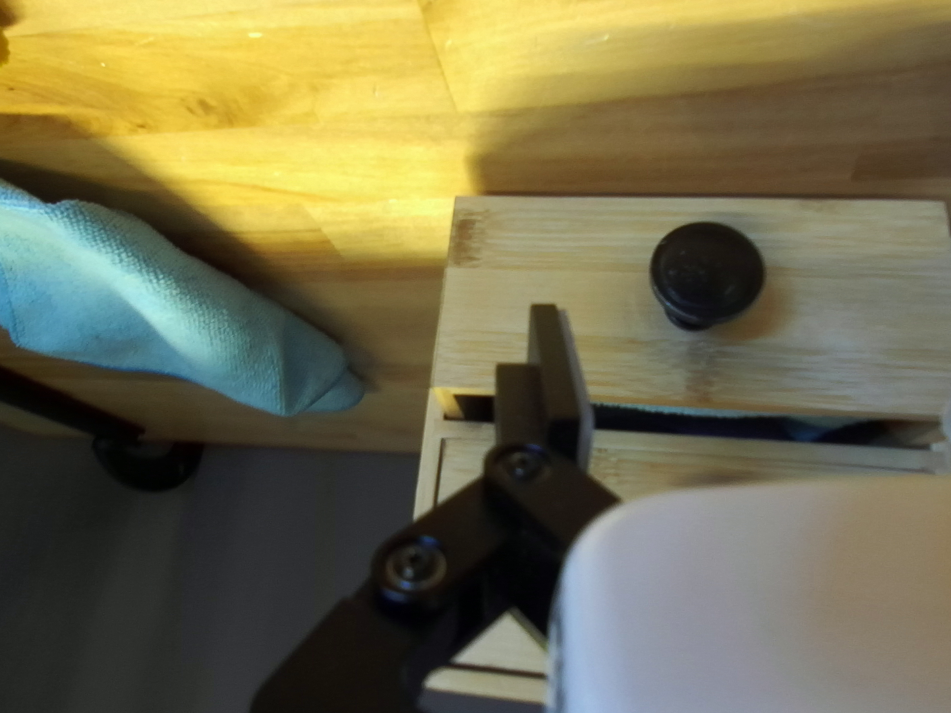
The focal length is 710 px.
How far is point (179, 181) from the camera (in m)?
0.271
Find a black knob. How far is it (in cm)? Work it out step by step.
Pixel: (705, 274)
Edge pixels: (653, 292), (759, 253)
Apparent size = √((759 - 653)² + (292 - 253)²) = 113 px
Real size ≈ 3.1 cm
Distance = focal length × real size / apparent size = 710 × 3.1 / 113 = 19.5 cm
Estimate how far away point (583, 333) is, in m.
0.214
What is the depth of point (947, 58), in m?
0.181
